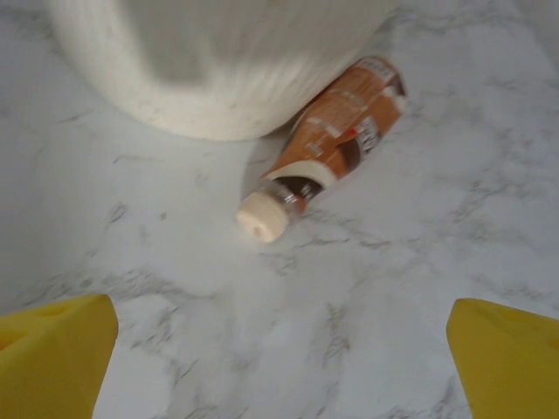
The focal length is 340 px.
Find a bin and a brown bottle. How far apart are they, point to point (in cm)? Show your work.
Bin: pixel (218, 78), depth ≈ 18.6 cm
Brown bottle: pixel (336, 131), depth ≈ 22.8 cm
Difference in the image plane ≈ 7.4 cm
Depth difference = 22.8 − 18.6 = 4.2 cm
Straight-line distance = √(difference in the image plane² + depth difference²) = √(7.4² + 4.2²) = 8.5 cm
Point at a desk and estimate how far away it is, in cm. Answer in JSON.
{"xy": [410, 297], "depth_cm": 26.7}
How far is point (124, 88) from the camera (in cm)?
21.0
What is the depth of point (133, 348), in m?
0.187
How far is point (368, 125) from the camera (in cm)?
23.7
